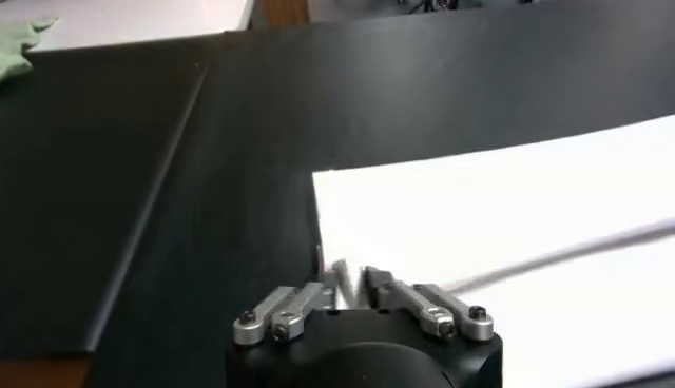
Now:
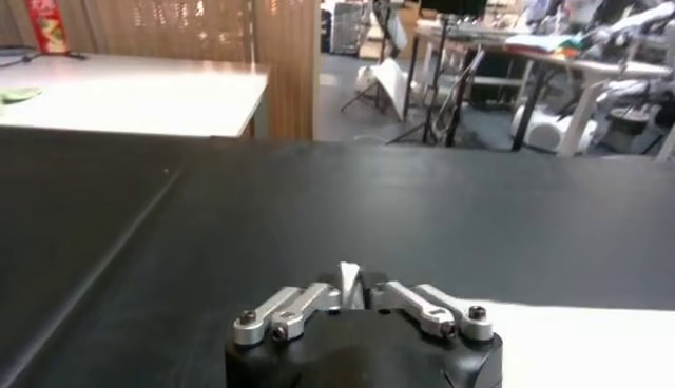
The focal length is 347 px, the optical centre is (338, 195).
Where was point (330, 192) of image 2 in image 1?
[334, 62]
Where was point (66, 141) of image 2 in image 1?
[106, 55]
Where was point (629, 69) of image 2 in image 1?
out of view
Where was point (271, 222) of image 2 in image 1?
[292, 90]
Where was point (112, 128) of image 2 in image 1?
[136, 39]
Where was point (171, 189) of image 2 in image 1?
[207, 78]
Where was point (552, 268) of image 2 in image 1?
[511, 92]
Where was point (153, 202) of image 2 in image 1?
[197, 89]
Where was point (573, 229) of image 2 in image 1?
[535, 63]
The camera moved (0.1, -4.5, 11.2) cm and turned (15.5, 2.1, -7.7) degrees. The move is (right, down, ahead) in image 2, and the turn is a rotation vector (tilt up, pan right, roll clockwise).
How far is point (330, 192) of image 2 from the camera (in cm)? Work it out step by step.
In image 1: (334, 62)
Lens distortion: small
With the camera's turn undone = (334, 62) rotated by (-15.5, -2.1, 7.7) degrees = (333, 161)
Shift in y = 161 - 192 = -31 px
Pixels from centre = 161 - 195 = -34 px
Depth = (focal length × move down - pixels from centre × move ahead) / shift = (347 × (-4.5) - (-34) × 11.2) / (-31) = (-1561.5 - (-380.8)) / (-31) = -1180.7 / (-31) = 38.1 cm
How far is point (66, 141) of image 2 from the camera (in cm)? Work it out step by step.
In image 1: (106, 55)
Lens distortion: small
With the camera's turn undone = (106, 55) rotated by (-15.5, -2.1, 7.7) degrees = (120, 125)
Shift in x = 120 - 66 = 54 px
Pixels from centre = 120 - 338 = -218 px
Depth = (focal length × move right - pixels from centre × move ahead) / shift = (347 × 0.1 - (-218) × 11.2) / 54 = (34.7 - (-2441.6)) / 54 = 2476.3 / 54 = 45.9 cm
